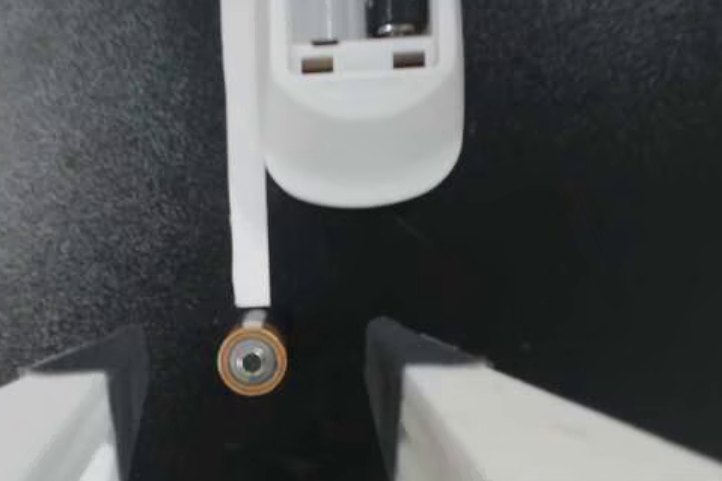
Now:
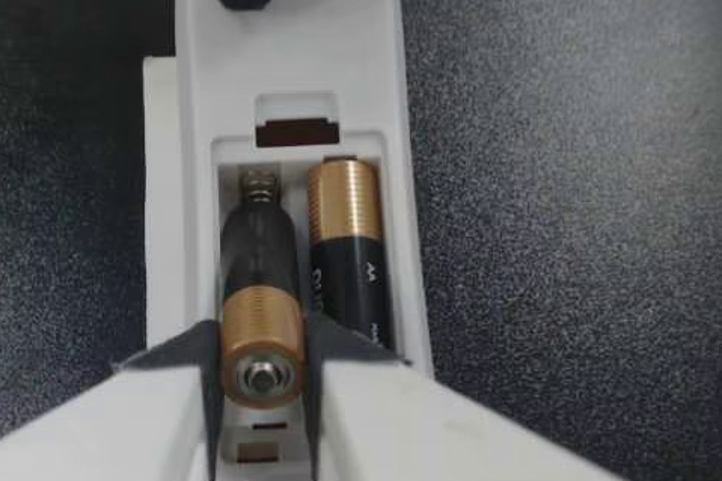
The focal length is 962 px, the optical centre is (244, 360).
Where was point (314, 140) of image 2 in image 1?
out of view
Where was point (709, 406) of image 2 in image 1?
[689, 20]
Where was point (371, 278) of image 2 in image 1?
out of view
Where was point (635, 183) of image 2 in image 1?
out of view
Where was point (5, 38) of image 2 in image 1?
out of view
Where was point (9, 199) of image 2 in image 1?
out of view
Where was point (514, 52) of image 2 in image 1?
out of view
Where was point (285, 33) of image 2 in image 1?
out of view
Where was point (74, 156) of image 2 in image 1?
out of view
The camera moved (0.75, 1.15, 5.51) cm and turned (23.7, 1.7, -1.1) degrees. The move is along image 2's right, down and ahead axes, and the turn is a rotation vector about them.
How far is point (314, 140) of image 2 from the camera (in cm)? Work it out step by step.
In image 1: out of view, so can't triangulate
Estimated depth ~ 18.7 cm
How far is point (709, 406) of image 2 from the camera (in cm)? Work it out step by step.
In image 1: (689, 20)
Lens distortion: small
With the camera's turn undone = (689, 20) rotated by (-23.7, -1.7, 1.1) degrees = (635, 441)
Disparity in x = 635 - 709 = -74 px
Pixels from centre = 635 - 244 = 391 px
Depth = (focal length * move right - pixels from centre * move ahead) / disparity = (962 * 0.75 - 391 * 5.51) / (-74) = (721.5 - 2154.41) / (-74) = -1432.91 / (-74) = 19.4 cm
